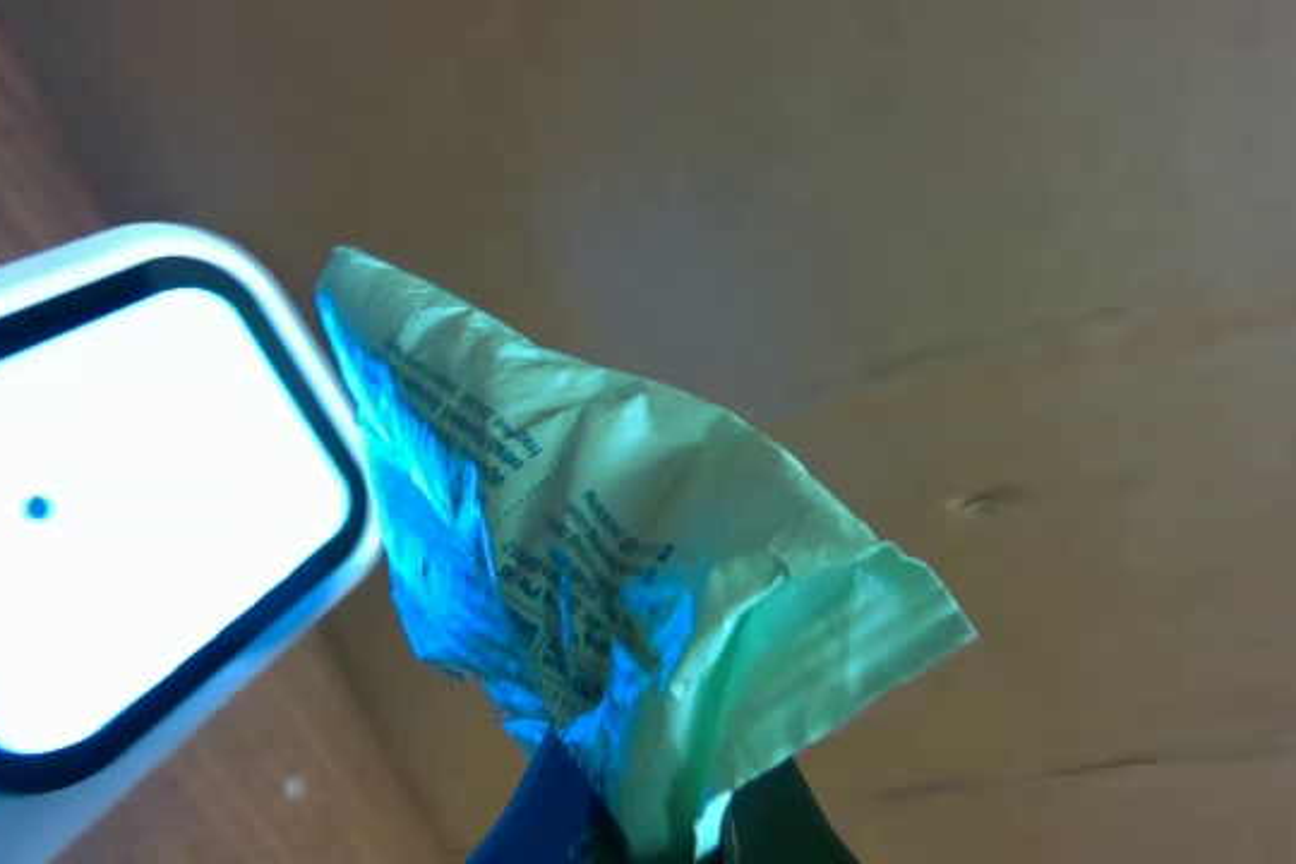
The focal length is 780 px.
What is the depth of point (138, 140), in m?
0.242
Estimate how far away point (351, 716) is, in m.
0.267
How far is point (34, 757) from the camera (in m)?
0.122
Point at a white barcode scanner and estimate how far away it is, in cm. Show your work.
Pixel: (154, 526)
Opposite edges: (153, 226), (153, 766)
Span in the image = 766 − 226 = 540 px
True span ≈ 9.9 cm
Distance = focal length × true span ÷ span in the image = 780 × 9.9 ÷ 540 = 14.3 cm
